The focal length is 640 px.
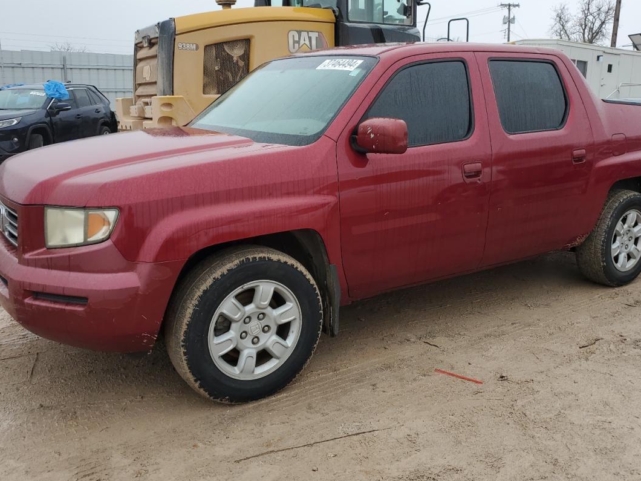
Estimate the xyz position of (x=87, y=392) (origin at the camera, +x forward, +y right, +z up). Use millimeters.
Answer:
(3527, -1262, -825)

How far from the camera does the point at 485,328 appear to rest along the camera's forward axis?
4.35 metres

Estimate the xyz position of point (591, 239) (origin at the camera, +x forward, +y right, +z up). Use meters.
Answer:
(4.90, 2.09, 0.00)

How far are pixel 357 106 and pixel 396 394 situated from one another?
5.23 feet

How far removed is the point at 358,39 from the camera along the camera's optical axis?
7893 mm

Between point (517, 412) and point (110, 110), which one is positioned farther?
point (110, 110)

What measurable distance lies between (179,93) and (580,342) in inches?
212

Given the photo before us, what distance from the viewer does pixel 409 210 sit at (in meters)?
3.70

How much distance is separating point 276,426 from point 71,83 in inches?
531

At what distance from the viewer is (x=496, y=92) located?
4.17 m

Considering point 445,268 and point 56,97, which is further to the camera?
point 56,97

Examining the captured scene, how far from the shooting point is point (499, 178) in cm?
406

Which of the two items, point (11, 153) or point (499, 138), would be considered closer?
point (499, 138)

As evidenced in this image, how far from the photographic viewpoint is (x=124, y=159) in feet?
10.5

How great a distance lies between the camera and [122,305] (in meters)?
2.92

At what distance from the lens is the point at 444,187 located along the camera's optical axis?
12.5 feet

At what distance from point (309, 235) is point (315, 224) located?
138 mm

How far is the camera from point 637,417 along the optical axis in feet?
10.3

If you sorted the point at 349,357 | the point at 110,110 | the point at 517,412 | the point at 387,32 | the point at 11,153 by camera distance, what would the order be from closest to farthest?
the point at 517,412 < the point at 349,357 < the point at 387,32 < the point at 11,153 < the point at 110,110

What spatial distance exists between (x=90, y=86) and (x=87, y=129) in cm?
161

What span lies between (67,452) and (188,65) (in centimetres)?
550

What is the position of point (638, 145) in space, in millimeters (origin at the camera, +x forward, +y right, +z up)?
(4938, 2484, 742)

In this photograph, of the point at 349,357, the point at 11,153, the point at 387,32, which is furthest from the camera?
the point at 11,153
